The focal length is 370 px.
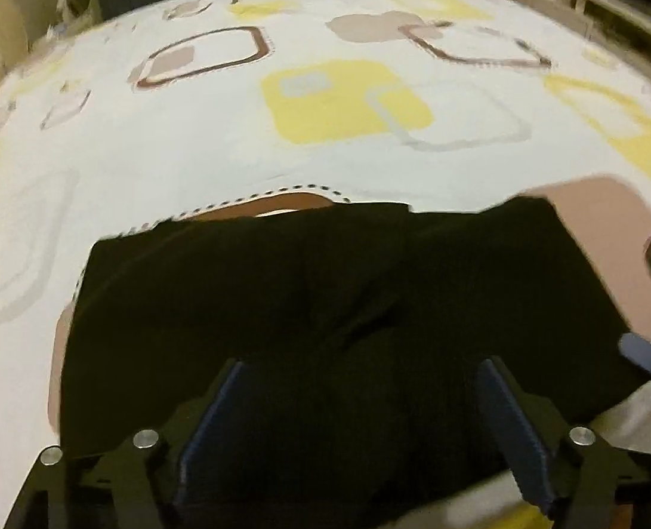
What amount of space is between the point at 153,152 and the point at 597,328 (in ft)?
1.478

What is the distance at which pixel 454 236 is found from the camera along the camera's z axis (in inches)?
8.79

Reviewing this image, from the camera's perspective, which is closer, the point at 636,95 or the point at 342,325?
the point at 342,325

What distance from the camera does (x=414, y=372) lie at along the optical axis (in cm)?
17.6

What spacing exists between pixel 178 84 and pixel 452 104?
0.406m

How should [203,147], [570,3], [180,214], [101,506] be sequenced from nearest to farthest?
[101,506] < [180,214] < [203,147] < [570,3]

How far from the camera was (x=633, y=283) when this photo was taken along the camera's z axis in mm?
228

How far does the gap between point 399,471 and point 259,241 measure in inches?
6.06

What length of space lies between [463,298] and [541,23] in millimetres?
919

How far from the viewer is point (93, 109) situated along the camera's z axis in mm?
492

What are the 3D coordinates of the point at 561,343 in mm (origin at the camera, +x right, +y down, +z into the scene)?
(135, 46, 175)

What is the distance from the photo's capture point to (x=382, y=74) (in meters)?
0.447

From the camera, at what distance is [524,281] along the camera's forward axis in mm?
201

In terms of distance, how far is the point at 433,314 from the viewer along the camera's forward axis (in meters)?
0.195

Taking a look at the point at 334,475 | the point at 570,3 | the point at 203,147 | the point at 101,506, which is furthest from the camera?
the point at 570,3

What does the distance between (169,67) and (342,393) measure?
63.0cm

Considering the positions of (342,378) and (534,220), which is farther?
(534,220)

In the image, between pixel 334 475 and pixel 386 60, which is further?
pixel 386 60

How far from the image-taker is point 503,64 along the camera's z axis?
469mm

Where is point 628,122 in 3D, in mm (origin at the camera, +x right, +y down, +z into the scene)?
(450, -221, 379)

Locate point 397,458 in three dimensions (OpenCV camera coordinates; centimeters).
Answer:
(3.2, 9.1, 15.2)

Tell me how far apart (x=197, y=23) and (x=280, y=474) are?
960 mm

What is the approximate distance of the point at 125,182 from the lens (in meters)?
0.349
